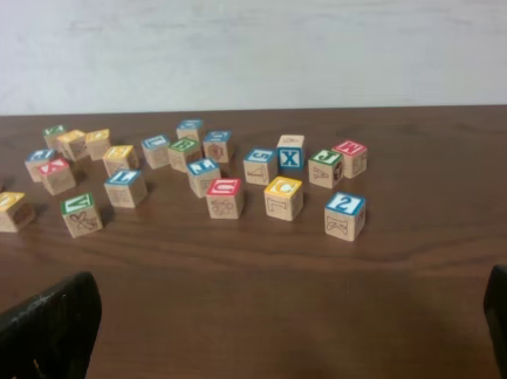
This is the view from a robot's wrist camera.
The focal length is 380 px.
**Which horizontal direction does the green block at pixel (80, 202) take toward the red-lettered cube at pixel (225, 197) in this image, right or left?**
right

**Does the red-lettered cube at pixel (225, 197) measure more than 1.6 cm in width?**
yes

